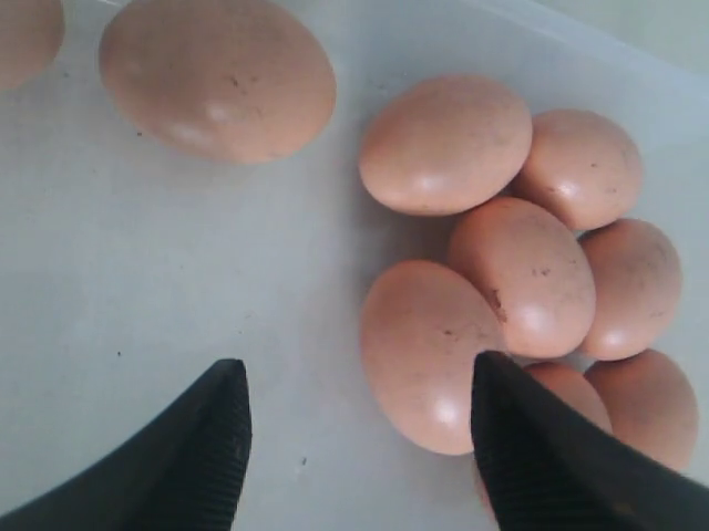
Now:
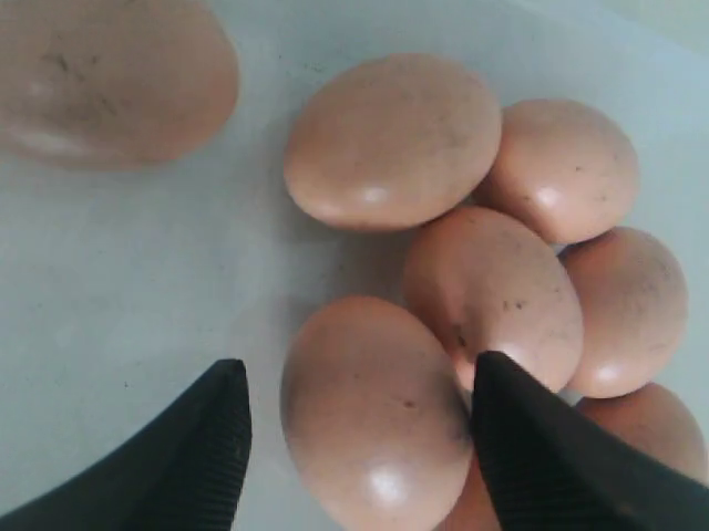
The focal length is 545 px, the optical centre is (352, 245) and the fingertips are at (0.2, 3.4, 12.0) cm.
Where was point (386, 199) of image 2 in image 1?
[443, 187]
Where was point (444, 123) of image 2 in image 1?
[490, 127]
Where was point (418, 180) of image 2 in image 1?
[469, 172]
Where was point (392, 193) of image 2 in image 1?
[448, 182]
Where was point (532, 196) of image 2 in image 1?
[556, 188]
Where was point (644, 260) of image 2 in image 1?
[646, 244]
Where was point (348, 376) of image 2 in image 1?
[410, 317]
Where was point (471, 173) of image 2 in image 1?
[510, 167]
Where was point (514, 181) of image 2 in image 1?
[541, 176]
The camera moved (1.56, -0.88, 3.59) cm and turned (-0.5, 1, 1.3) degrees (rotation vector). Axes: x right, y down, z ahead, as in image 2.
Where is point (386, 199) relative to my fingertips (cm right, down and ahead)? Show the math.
Same point in image 1: (443, 187)
Lens distortion: small
With the camera's turn undone = (443, 187) rotated by (0.5, -1, -1.3) degrees = (432, 180)
Shift in x = 432 − 386 = 46 px
Pixels from centre = 432 − 352 = 80 px
Depth = (focal length × move right − pixels from centre × move ahead) ÷ shift = (545 × 1.56 − 80 × 3.59) ÷ 46 = (850.2 − 287.2) ÷ 46 = 563 ÷ 46 = 12.2 cm
Right of the camera = (x − centre x) × depth ÷ focal length = (386 − 352) × 12.2 ÷ 545 = 0.8 cm
Down from the camera = (y − centre y) × depth ÷ focal length = (199 − 245) × 12.2 ÷ 545 = -1.0 cm
Offset = (right, down, depth) − fingertips = (0.8, -1.0, 12.2) − (0.2, 3.4, 12.0) = (0.6, -4.4, 0.2) cm
Is that point where the fingertips would close? no
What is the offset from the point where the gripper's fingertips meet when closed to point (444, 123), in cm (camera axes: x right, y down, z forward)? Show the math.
Same point in image 1: (490, 127)
Lens distortion: small
With the camera's turn undone = (490, 127) rotated by (0.5, -1, -1.3) degrees = (477, 120)
Shift in x = 477 − 444 = 33 px
Pixels from centre = 477 − 352 = 125 px
Depth = (focal length × move right − pixels from centre × move ahead) ÷ shift = (545 × 1.56 − 125 × 3.59) ÷ 33 = (850.2 − 448.75) ÷ 33 = 401.45 ÷ 33 = 12.2 cm
Right of the camera = (x − centre x) × depth ÷ focal length = (444 − 352) × 12.2 ÷ 545 = 2.1 cm
Down from the camera = (y − centre y) × depth ÷ focal length = (123 − 245) × 12.2 ÷ 545 = -2.7 cm
Offset = (right, down, depth) − fingertips = (2.1, -2.7, 12.2) − (0.2, 3.4, 12.0) = (1.9, -6.1, 0.2) cm
Is that point where the fingertips would close? no
